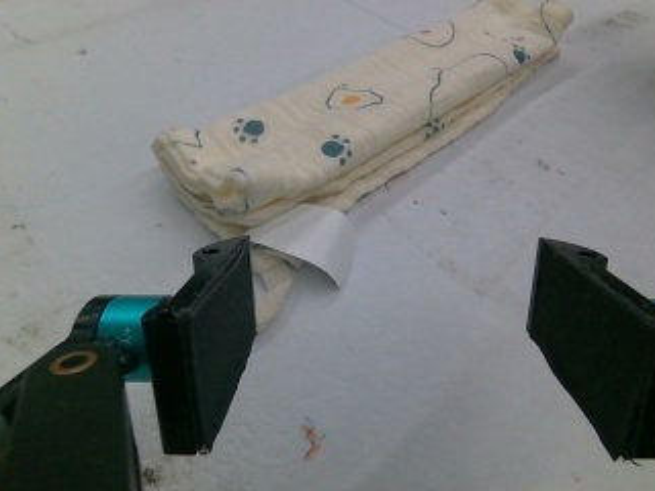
<question>Depth to the spot at 263,436, please.</question>
<answer>The spot at 263,436 sits about 0.145 m away.</answer>
<question>How far back from the lens is the spot at 539,451?</question>
<answer>I'd say 0.145 m.</answer>
<question>Which is at a greater distance from the camera, the spot at 402,375 or the spot at 653,25?</question>
<answer>My answer is the spot at 653,25.</answer>
<question>Please tell me the depth of the spot at 48,174 as seen from the camera.</question>
<answer>About 0.214 m from the camera.</answer>
<question>Depth reading at the spot at 389,356?</question>
<answer>It's 0.164 m away.</answer>
